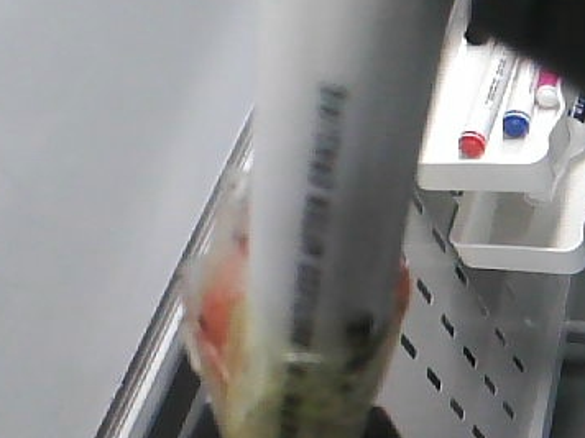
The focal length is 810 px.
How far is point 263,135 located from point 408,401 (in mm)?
437

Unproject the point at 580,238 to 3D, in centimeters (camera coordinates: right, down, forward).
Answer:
(18.4, 1.3, 51.9)

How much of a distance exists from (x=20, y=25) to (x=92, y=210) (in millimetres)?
64

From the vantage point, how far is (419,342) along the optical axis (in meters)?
0.502

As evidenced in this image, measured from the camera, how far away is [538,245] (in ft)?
1.740

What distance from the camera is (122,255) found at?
0.950 ft

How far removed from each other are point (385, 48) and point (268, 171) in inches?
0.62

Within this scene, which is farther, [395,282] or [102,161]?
[102,161]

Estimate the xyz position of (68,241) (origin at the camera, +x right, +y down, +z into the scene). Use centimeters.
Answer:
(-7.4, 0.8, 26.9)

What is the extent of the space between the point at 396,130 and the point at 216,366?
0.040m

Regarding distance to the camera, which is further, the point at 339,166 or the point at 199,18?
the point at 199,18

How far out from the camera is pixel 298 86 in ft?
0.208

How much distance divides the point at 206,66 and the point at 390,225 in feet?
0.886

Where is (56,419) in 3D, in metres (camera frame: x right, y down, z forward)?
(-0.076, 0.065, 0.263)

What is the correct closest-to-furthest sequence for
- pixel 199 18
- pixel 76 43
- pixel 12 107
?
pixel 12 107 → pixel 76 43 → pixel 199 18

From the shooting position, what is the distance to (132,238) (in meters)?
0.293

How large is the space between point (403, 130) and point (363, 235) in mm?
10

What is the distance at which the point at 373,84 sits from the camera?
62 millimetres

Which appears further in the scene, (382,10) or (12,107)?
(12,107)

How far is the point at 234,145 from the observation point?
346 mm

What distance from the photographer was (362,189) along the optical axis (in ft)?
0.224

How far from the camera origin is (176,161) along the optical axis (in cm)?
31.5

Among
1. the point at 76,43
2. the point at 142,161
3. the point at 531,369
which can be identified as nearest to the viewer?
the point at 76,43
